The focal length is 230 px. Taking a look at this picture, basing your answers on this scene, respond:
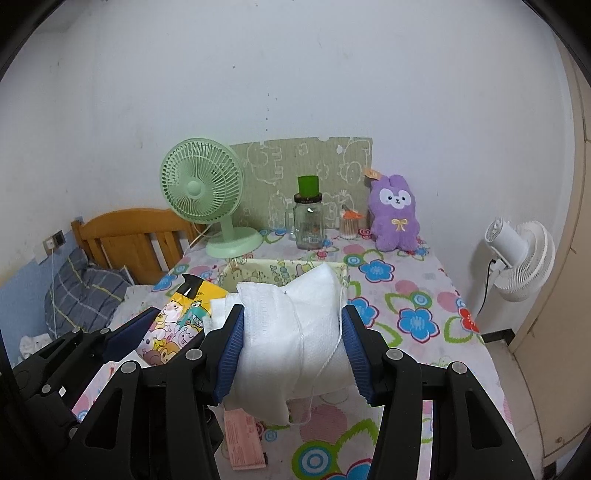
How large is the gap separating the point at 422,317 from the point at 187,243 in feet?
2.622

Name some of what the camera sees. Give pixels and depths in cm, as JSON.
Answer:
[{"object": "flowered tablecloth", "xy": [414, 321], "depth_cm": 34.5}]

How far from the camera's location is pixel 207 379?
0.067 metres

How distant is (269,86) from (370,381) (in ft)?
2.281

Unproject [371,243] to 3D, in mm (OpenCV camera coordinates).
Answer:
(213, -28, 602)

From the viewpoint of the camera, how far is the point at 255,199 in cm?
70.3

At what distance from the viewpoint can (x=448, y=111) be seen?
1.521 ft

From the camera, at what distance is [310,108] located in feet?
1.777

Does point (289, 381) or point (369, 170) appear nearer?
point (289, 381)

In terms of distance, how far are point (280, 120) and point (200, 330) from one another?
0.617 metres

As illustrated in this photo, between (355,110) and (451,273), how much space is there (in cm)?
67.5

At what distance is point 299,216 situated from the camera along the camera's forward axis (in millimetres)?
557

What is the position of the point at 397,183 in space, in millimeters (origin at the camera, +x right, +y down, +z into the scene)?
(291, -196, 571)

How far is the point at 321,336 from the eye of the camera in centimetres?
10.0

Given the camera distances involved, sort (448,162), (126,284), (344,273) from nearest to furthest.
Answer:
(344,273) → (448,162) → (126,284)

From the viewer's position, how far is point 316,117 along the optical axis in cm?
55.4

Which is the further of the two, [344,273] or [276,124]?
[276,124]

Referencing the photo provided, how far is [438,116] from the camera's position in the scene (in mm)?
482
